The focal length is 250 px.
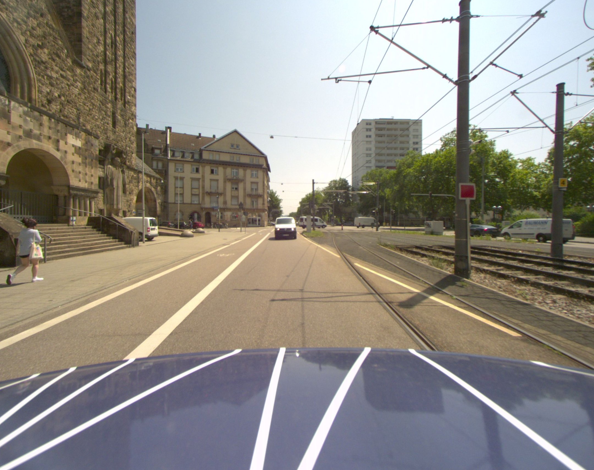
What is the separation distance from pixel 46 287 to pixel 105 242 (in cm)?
835

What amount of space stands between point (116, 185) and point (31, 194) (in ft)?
25.7

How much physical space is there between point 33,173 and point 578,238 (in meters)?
42.6

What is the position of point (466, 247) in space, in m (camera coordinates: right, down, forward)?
(9.86, 0.68, 15.48)

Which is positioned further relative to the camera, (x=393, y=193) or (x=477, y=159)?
(x=393, y=193)

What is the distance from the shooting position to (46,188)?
1369 cm

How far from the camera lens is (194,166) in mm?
56239

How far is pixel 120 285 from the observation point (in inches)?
262

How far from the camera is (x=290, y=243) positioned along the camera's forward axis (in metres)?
17.7

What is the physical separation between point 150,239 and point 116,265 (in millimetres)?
11350

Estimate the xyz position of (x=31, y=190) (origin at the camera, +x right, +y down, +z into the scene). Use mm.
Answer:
(-15429, -2541, 13482)

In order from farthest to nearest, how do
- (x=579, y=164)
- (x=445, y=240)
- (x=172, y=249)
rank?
(x=579, y=164), (x=445, y=240), (x=172, y=249)

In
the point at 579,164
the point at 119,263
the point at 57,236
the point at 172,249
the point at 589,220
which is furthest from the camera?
the point at 579,164

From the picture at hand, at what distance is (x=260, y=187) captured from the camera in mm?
63933

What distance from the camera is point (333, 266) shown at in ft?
28.9

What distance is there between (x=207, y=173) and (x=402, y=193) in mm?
45482

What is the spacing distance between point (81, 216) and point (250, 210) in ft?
163

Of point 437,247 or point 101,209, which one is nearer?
point 437,247

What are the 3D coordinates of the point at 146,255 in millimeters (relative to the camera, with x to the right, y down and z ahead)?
(-7440, 1014, 11944)

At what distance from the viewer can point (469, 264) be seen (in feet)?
33.7

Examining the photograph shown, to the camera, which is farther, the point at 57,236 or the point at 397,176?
the point at 397,176

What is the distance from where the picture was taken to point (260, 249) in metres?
14.9

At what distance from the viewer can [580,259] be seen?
11.3 meters
